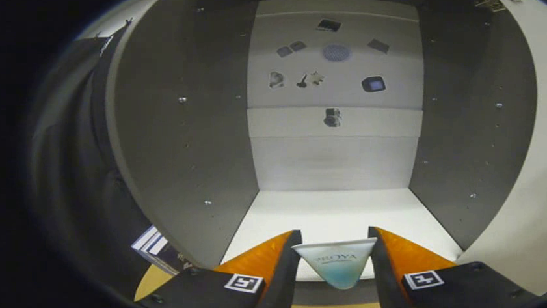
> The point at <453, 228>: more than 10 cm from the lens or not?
yep
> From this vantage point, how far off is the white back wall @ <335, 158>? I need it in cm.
It's about 46.0 cm away.
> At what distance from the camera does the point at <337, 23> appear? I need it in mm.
Somewhere near 362 mm.
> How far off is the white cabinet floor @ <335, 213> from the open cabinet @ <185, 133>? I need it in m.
About 0.321 m, straight-line.
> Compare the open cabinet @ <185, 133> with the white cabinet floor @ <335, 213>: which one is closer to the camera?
It's the open cabinet.
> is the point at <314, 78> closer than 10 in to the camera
nope
